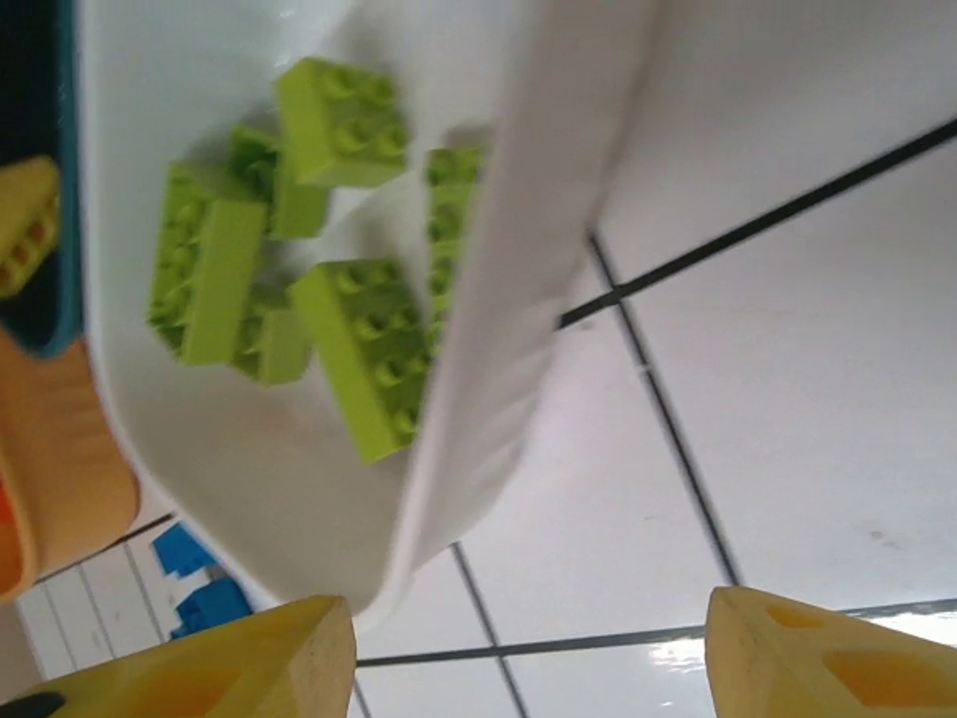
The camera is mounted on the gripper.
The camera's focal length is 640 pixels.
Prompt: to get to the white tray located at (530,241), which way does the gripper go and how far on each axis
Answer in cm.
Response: 0.2 cm right, then 3.9 cm up, then 7.7 cm forward.

